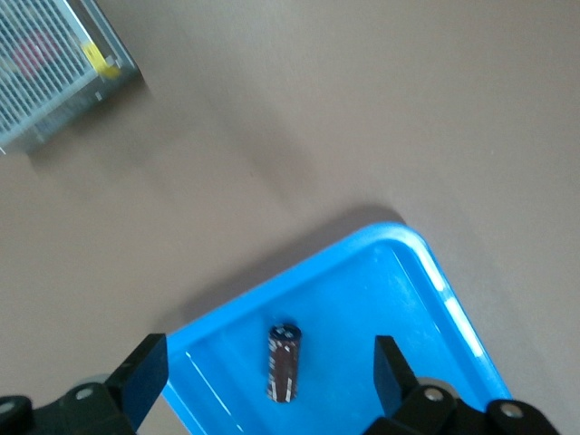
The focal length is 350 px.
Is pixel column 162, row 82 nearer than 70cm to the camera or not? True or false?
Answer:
True.
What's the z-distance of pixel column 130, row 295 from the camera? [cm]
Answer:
Approx. 32.8cm.
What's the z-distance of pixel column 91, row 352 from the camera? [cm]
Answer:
Approx. 34.4cm.
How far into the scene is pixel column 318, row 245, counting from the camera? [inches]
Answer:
Approx. 12.0in.
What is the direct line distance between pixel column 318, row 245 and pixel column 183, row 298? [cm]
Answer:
Approx. 13.5cm.
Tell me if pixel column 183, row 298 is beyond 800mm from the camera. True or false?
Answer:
False.
